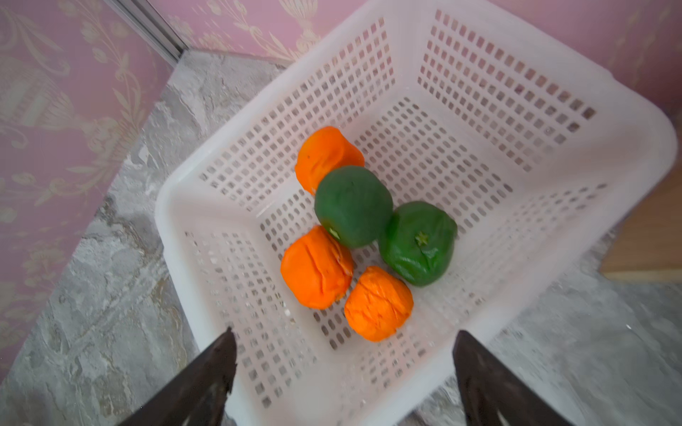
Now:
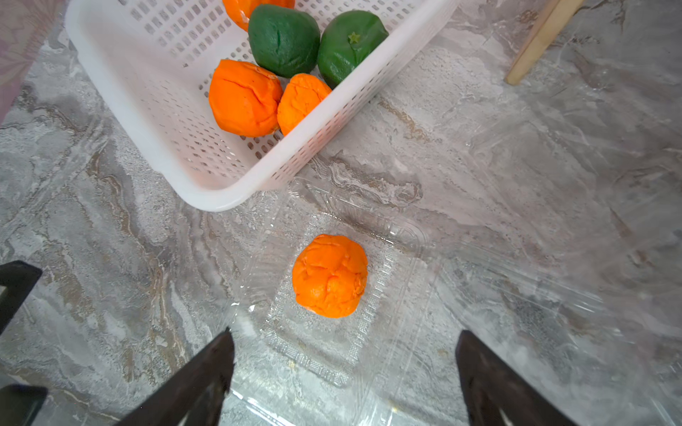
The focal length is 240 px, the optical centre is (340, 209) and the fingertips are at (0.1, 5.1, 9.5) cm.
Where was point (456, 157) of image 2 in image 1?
[540, 361]
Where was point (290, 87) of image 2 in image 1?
[362, 292]
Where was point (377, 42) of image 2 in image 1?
[448, 243]
